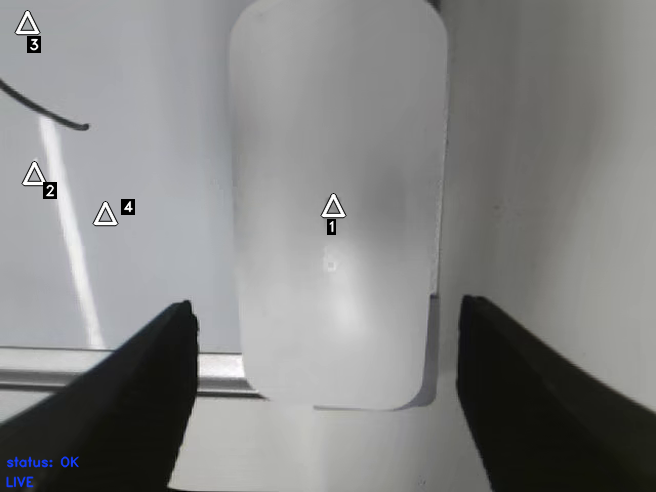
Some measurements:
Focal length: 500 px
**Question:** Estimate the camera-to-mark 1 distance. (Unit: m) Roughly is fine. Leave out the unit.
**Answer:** 0.15

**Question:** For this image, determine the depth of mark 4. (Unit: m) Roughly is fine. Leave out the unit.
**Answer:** 0.18

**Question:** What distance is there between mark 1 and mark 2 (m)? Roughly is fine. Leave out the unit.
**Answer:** 0.11

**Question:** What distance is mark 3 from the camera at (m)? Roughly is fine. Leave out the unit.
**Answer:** 0.17

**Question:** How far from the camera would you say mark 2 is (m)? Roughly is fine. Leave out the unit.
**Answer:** 0.18

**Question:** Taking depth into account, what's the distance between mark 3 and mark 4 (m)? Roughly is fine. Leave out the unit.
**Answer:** 0.07

